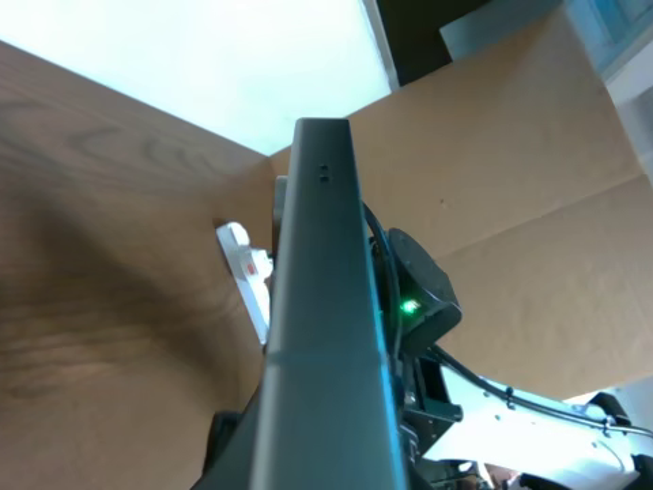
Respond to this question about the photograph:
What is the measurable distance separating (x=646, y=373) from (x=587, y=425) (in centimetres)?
71.7

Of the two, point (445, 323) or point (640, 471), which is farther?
point (640, 471)

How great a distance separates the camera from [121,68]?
0.58m

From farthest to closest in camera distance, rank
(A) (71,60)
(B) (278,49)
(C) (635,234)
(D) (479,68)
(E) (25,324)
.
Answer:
(D) (479,68)
(C) (635,234)
(B) (278,49)
(A) (71,60)
(E) (25,324)

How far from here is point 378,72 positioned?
0.94m

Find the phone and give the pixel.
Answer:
(321, 259)

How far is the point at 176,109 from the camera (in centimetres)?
74.8

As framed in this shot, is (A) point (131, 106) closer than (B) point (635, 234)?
Yes

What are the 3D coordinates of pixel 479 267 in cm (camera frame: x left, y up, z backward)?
(-34.7, -5.1, -100.3)

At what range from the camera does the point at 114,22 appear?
500 millimetres

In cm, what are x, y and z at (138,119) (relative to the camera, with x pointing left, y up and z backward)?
(27.7, 18.5, -64.8)

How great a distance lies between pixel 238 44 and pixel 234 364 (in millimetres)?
460

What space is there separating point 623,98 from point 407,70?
2.54 m

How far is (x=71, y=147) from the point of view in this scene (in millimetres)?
491

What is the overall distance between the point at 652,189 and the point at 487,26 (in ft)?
1.58

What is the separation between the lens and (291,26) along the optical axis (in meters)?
0.65

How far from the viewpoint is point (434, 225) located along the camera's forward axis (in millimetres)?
1036

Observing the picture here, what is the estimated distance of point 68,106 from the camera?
1.685ft

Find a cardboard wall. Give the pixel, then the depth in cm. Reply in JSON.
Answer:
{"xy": [542, 178], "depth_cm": 95.9}
